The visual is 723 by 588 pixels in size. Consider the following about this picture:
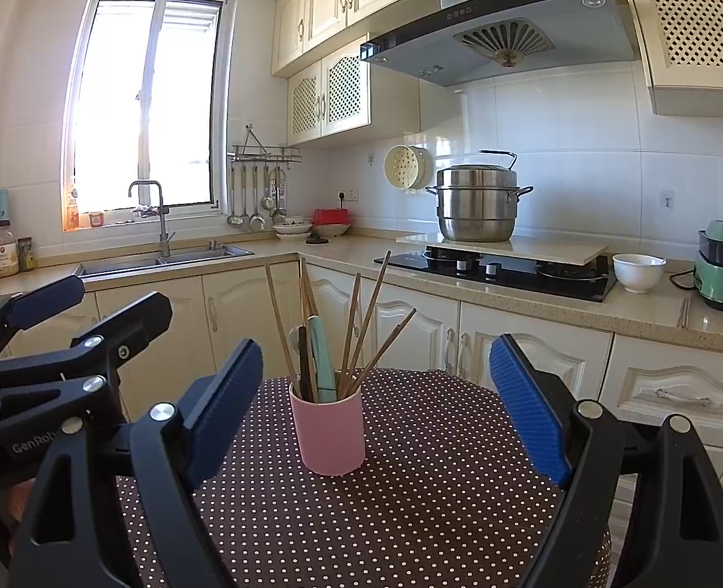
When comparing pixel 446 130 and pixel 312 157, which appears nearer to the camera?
pixel 446 130

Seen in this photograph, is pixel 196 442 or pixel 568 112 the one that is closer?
pixel 196 442

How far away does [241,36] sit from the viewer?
5.134 feet

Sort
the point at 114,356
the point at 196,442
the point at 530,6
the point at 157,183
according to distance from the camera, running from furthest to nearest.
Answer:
the point at 157,183
the point at 530,6
the point at 114,356
the point at 196,442

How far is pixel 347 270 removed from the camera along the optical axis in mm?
1251

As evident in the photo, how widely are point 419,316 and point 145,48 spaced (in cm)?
202.3

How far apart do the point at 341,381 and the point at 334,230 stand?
5.371ft

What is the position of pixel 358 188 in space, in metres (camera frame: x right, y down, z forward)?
(-0.019, -0.629, 2.021)

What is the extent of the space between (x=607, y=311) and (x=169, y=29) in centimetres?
241.9

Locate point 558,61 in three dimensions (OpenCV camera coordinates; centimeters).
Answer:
(73.8, -84.4, 92.8)

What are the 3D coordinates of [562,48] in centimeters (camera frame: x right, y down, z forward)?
(69.6, -82.1, 82.3)

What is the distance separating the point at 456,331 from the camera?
3.026ft

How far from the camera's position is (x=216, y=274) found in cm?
127.8

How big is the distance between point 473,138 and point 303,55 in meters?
0.99

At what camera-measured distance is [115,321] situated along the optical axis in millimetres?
114

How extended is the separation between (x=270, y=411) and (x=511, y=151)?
1.28 metres

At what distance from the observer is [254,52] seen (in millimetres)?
1646

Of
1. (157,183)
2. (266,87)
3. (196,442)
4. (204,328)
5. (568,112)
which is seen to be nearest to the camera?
(196,442)

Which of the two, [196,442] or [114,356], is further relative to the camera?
[114,356]

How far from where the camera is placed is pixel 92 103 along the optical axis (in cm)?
123.7

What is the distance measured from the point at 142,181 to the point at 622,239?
2.02m

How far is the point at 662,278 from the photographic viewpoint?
2.544 ft

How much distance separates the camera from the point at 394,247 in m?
1.54
